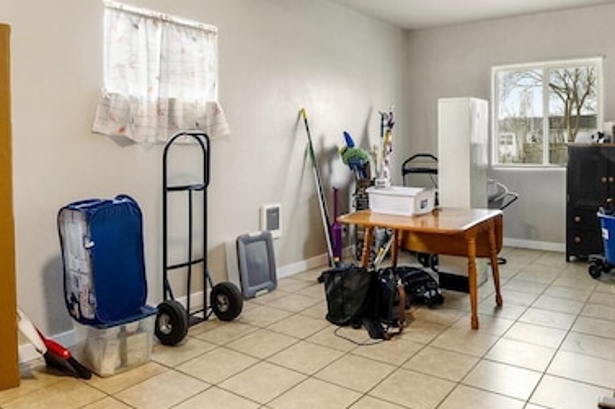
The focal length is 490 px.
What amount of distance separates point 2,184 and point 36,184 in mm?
353

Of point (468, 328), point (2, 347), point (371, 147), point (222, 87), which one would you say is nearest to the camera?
point (2, 347)

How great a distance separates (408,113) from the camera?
6.63 metres

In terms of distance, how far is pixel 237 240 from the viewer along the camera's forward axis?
433 cm

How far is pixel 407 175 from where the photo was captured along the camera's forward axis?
6503mm

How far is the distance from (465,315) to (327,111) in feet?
8.62

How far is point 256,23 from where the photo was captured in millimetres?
4418

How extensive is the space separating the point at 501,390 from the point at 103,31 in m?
3.28

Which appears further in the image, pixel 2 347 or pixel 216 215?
pixel 216 215

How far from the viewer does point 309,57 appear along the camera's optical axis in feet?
16.3

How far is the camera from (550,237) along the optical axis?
5626mm

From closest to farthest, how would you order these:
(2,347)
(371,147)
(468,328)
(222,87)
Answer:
(2,347)
(468,328)
(222,87)
(371,147)

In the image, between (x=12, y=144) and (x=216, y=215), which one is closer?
(x=12, y=144)

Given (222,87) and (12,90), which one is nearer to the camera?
(12,90)

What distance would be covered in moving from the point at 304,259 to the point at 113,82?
2.51 m

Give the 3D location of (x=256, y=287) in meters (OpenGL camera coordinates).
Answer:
(-0.40, -0.69, -4.38)

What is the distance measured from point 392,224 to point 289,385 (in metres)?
1.34

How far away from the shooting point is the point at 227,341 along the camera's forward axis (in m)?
3.44

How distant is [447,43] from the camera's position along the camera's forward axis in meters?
6.19

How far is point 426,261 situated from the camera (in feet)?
15.8

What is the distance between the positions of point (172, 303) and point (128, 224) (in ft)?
2.08

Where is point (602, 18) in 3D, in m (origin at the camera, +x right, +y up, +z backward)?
(3.34, 2.10, -4.99)

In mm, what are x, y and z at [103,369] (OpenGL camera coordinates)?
(-1103, -897, -3002)
